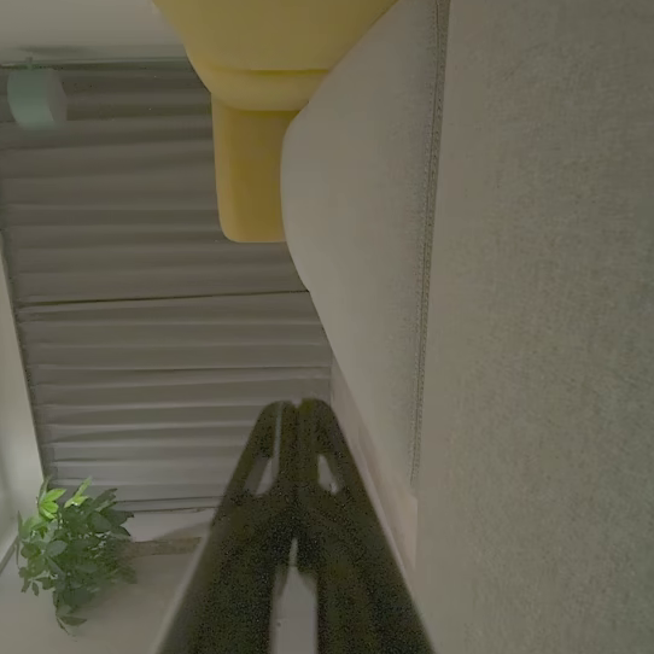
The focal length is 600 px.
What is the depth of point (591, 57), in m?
0.193
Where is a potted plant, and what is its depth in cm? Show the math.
Pixel: (71, 546)
Edges: (71, 490), (80, 623)
Span in pixels = sqrt((80 - 71)^2 + (623 - 490)^2) = 133 px
Real span ≈ 77.8 cm
Depth = focal length * real span / span in pixels = 600 * 77.8 / 133 = 351.0 cm
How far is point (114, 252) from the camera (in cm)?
370.9
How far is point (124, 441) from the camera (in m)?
4.170
